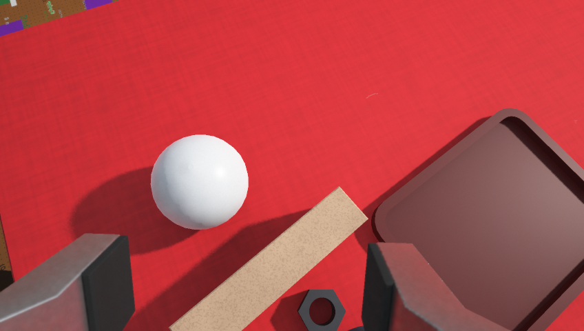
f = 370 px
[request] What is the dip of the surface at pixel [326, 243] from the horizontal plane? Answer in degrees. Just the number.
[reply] 0
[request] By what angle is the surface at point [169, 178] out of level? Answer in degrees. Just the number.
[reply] 27
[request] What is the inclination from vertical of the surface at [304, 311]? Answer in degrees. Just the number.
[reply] 90
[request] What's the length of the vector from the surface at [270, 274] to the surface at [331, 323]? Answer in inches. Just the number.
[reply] 2
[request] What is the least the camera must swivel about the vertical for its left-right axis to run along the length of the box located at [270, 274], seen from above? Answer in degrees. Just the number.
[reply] 40
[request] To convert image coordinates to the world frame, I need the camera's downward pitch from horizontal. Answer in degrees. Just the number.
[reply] 71
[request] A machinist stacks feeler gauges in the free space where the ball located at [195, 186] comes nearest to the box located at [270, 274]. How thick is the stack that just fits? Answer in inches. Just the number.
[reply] 1
